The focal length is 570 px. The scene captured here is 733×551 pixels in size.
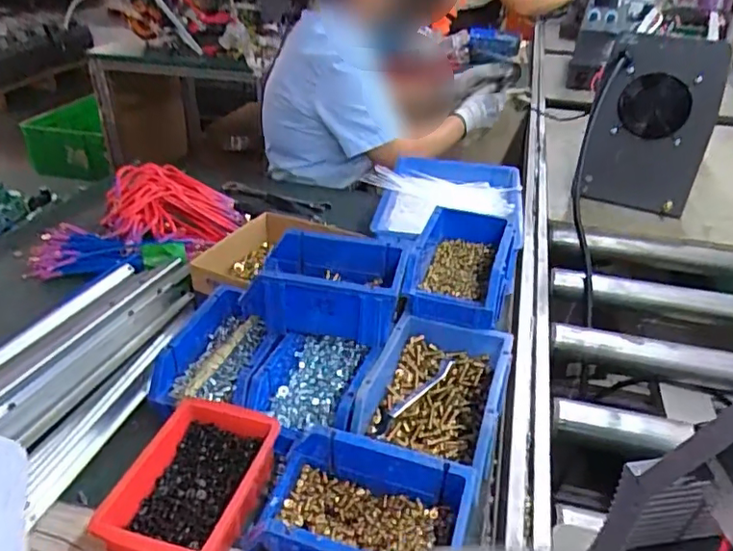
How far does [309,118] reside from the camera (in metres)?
1.159

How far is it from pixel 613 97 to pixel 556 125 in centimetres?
50.2

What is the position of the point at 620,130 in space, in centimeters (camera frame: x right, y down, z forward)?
(45.2, -25.7, 101.2)

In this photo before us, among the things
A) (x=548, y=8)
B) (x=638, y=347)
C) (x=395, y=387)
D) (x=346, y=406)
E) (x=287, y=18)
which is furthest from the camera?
(x=548, y=8)

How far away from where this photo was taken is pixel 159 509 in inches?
18.61

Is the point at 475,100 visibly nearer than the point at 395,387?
No

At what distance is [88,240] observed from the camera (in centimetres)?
80.3

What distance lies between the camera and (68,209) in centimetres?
105.6

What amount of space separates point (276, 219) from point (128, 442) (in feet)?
1.244

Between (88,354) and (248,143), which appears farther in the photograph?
(248,143)

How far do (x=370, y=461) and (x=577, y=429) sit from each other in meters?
0.312

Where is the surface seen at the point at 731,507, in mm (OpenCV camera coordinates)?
(207, 131, 324)

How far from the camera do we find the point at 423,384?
58.1 cm

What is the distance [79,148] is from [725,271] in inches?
91.58

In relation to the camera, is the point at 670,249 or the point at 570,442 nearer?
the point at 570,442

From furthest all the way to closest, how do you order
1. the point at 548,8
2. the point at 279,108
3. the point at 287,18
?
1. the point at 548,8
2. the point at 287,18
3. the point at 279,108

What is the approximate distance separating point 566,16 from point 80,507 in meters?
2.532

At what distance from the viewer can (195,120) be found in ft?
8.678

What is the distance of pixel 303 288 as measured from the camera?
1.821ft

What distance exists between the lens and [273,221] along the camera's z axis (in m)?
0.820

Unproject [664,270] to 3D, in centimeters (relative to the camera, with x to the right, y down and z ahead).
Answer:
(53.1, -0.9, 101.6)

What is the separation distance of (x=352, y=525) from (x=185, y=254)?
446 millimetres

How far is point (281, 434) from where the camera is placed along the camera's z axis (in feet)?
1.734
